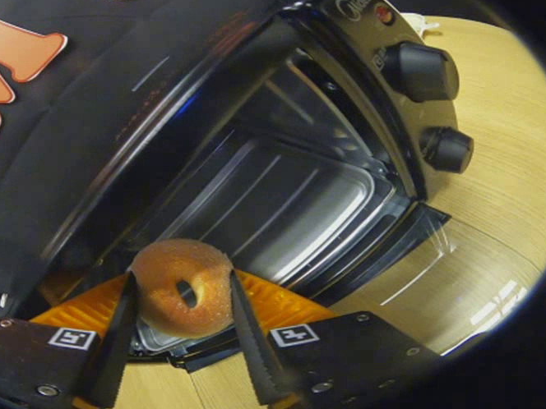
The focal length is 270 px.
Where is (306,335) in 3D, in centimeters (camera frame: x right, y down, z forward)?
(1.5, 5.1, 8.2)

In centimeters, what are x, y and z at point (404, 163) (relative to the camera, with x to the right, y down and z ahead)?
(7.1, -2.1, 12.7)

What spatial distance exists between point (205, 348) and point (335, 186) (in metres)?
0.177

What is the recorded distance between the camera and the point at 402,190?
147 mm

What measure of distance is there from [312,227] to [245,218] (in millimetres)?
65

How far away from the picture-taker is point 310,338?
0.262 ft

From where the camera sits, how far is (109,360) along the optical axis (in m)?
0.065

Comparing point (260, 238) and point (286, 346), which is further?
point (260, 238)

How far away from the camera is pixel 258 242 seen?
0.191 metres

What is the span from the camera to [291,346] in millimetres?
76

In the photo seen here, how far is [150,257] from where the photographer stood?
0.131m

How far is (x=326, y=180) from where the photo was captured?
17.7 cm

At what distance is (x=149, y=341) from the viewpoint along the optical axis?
0.189 metres

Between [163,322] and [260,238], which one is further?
[260,238]

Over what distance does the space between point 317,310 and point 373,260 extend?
85 mm

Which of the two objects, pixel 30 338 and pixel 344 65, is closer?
pixel 30 338
